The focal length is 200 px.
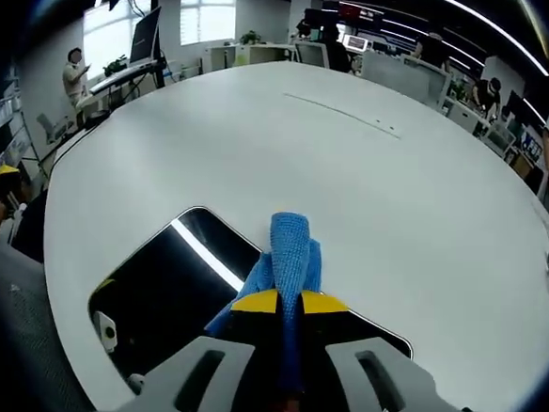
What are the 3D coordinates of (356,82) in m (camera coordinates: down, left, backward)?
(-0.515, -0.341, -0.656)

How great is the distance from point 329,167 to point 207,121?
0.227 metres

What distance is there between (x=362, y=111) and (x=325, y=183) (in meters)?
0.300

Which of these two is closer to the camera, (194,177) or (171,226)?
(171,226)

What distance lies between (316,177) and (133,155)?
0.274 meters

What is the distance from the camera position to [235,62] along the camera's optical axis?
10.187ft

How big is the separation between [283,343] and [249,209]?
0.409 feet

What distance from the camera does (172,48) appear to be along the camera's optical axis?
9.751ft

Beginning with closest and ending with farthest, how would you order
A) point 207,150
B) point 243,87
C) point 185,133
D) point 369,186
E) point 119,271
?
point 119,271, point 369,186, point 207,150, point 185,133, point 243,87

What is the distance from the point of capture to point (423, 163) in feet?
0.855

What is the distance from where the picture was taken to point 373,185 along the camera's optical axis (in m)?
0.212

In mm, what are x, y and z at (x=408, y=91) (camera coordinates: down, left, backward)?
(-629, -738, -771)

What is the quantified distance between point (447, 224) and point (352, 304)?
0.172 metres

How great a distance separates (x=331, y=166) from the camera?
0.762ft

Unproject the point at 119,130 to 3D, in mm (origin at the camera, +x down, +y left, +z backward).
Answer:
(-165, 347, -317)

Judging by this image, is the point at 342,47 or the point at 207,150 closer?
the point at 207,150

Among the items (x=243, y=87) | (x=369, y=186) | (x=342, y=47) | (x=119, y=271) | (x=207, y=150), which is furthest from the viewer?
(x=342, y=47)

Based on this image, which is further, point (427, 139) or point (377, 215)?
point (427, 139)

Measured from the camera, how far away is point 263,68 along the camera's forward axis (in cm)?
72.1

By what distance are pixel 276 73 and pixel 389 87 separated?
65.9cm

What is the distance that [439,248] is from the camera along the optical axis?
153 millimetres

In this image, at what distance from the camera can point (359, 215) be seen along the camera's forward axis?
0.181 meters

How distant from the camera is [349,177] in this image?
0.220m
